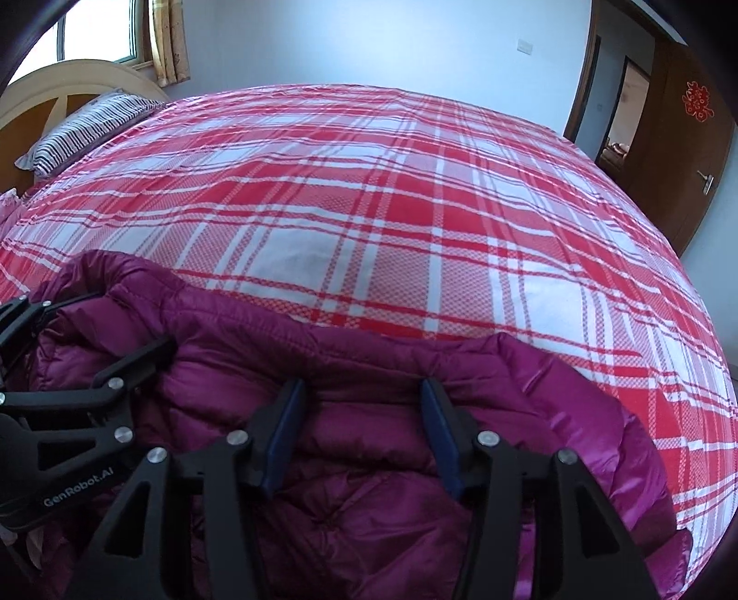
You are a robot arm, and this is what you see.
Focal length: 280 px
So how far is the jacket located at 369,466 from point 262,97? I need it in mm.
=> 797 millimetres
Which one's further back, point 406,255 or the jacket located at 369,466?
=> Point 406,255
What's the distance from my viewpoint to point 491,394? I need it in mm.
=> 101 millimetres
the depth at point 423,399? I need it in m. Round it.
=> 0.10 metres
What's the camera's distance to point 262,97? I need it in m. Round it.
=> 0.53 metres
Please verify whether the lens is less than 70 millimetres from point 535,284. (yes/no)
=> No
